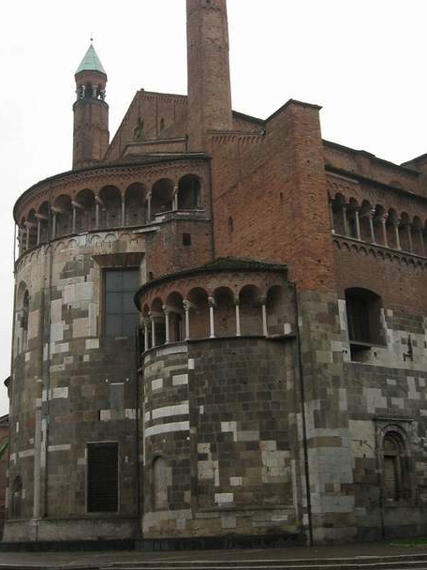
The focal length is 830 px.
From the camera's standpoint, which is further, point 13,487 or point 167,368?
point 13,487

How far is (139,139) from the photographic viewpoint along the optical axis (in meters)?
41.6

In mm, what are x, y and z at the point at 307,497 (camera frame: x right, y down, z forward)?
(2862, 6453, 25797)

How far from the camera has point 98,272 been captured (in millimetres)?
33772

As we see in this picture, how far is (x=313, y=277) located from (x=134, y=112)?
62.6 feet

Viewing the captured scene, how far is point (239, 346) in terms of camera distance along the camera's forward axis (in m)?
27.2

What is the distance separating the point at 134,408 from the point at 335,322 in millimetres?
9258

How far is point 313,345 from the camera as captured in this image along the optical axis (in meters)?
26.8

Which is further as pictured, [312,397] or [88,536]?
[88,536]

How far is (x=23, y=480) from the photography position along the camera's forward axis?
3341 centimetres

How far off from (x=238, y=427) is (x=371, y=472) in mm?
4714

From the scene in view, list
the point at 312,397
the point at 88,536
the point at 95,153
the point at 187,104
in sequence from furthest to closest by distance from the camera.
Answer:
the point at 95,153, the point at 187,104, the point at 88,536, the point at 312,397

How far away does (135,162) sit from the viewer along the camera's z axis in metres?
33.8

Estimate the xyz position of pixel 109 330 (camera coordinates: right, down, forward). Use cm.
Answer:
(-419, 182, 3337)

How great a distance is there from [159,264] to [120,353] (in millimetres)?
3829

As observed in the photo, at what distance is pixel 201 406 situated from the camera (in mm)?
26847

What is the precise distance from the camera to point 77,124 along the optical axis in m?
44.5

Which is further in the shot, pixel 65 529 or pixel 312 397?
pixel 65 529

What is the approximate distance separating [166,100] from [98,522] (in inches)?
780

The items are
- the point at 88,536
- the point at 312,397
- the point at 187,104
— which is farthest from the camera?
the point at 187,104

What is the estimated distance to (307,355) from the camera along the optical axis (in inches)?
1054

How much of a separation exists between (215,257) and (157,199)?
384 centimetres

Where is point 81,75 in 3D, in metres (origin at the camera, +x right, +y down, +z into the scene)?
(-7.17, -11.40, 44.69)
